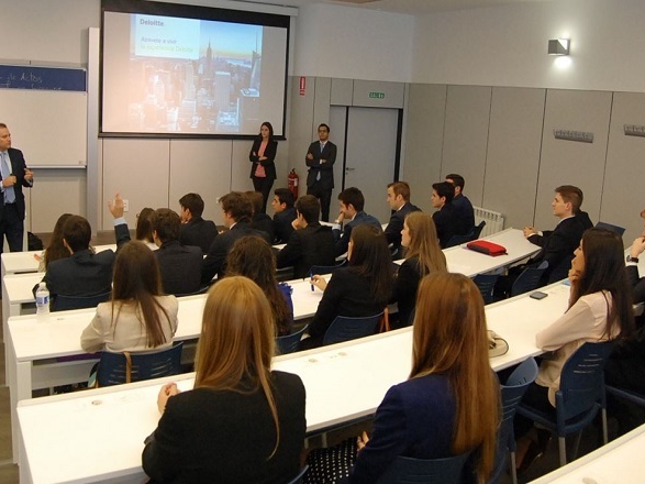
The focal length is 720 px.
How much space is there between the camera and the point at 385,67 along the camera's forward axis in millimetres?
10957

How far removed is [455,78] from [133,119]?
178 inches

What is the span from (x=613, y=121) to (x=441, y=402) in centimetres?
668

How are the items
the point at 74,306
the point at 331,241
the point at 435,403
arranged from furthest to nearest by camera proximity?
the point at 331,241 → the point at 74,306 → the point at 435,403

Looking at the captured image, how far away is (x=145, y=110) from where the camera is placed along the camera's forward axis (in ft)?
31.6

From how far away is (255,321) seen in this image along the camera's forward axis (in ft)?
6.96

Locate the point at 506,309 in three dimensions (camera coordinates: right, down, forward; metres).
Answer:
(1.09, 0.40, 4.29)

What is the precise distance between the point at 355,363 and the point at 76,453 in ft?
4.39

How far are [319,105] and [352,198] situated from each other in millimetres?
4384

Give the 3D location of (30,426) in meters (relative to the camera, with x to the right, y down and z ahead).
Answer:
(-1.02, 0.64, 2.50)

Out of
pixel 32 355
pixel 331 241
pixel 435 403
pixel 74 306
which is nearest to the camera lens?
pixel 435 403

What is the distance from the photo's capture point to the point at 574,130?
27.6 ft

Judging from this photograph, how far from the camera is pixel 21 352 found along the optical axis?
10.7 feet

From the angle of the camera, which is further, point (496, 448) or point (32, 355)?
point (32, 355)

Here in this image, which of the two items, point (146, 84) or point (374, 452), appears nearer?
point (374, 452)

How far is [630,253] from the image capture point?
5374 mm

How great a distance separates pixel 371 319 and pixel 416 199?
7.27 m

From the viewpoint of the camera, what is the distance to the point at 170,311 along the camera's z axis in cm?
336

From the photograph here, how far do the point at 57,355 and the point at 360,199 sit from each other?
3678mm

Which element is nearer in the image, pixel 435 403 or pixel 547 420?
pixel 435 403

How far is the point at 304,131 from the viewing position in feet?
35.0

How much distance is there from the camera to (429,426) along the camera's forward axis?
2.20m

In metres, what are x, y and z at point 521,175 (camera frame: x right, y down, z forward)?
(2.53, -0.85, 9.16)
